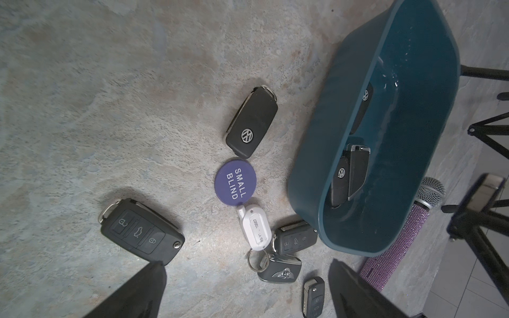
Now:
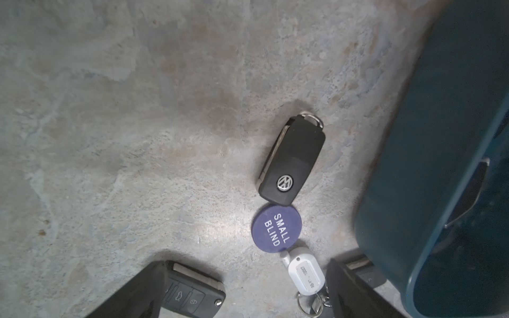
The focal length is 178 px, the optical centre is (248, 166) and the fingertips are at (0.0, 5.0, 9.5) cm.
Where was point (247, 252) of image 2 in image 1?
[208, 203]
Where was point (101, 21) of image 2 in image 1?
out of view
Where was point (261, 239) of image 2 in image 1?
[222, 191]
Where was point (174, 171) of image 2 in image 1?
[153, 109]
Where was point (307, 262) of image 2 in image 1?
[259, 216]
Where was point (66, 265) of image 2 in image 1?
[2, 187]
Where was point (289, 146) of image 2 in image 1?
[252, 106]
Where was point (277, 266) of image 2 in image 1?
[233, 222]
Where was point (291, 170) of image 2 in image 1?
[252, 125]
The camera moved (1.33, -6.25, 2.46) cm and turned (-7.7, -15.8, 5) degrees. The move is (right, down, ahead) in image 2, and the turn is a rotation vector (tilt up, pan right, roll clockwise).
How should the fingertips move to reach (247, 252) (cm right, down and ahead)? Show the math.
In image 1: (208, 203)
Lens distortion: small
With the camera's turn undone = (208, 203) rotated by (7.7, 15.8, -5) degrees = (260, 179)
Disparity in y = 179 - 252 = -73 px
Pixels from centre = 179 - 166 = 13 px
Depth = (focal length * move down - pixels from centre * move ahead) / disparity = (178 * (-6.25) - 13 * 2.46) / (-73) = (-1112.5 - 31.98) / (-73) = -1144.48 / (-73) = 15.7 cm
Right of the camera ~ 0.0 cm
Down from the camera ~ 7.0 cm
Offset = (right, down, depth) - fingertips = (0.0, 7.0, 15.7) - (0.0, 5.0, 9.5) = (0.0, 2.0, 6.2) cm
Between the fingers? no
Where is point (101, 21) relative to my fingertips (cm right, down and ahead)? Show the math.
In image 1: out of view, so can't triangulate
Estimated depth ~ 9.8 cm
Right of the camera ~ -8.1 cm
Down from the camera ~ -7.5 cm
Offset = (right, down, depth) - fingertips = (-8.1, -7.5, 9.8) - (0.0, 5.0, 9.5) = (-8.1, -12.5, 0.3) cm
Between the fingers? no
